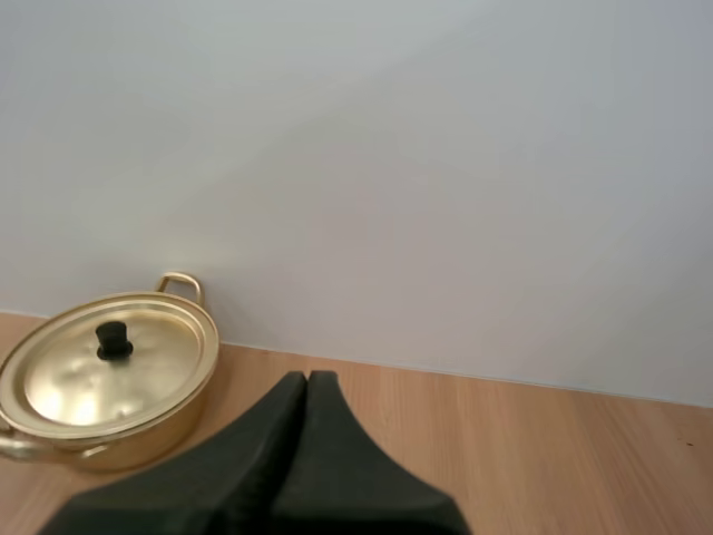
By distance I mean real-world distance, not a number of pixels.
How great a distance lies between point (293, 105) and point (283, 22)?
5.8cm

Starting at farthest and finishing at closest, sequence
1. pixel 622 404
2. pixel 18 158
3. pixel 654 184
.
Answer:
1. pixel 622 404
2. pixel 18 158
3. pixel 654 184

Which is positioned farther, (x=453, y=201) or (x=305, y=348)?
(x=305, y=348)

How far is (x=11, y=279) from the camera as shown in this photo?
1.556 feet

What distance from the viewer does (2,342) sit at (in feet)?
1.520

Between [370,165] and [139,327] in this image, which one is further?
[139,327]

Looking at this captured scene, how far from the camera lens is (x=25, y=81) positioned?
1.153ft

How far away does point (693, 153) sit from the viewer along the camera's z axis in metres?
0.333

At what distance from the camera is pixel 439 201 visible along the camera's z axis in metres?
0.376

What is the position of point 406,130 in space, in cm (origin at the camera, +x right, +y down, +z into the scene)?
(3.7, -11.3, 34.5)

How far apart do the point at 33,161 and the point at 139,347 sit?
0.652ft

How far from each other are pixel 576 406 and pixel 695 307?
153 millimetres

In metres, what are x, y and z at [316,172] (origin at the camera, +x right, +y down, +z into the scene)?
(-0.036, -0.086, 0.371)

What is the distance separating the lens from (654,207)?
14.15 inches

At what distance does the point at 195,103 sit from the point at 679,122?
0.375 metres

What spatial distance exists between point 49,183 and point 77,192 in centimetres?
2.6

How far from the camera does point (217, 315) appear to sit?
18.69 inches

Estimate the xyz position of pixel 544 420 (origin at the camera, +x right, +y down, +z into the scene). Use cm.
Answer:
(19.2, 15.5, 44.6)

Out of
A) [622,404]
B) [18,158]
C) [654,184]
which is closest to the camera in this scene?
[654,184]

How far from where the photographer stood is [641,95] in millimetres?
313

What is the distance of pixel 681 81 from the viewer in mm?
306

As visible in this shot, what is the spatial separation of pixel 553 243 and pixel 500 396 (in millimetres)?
181

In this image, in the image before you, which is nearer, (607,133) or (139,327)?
(607,133)
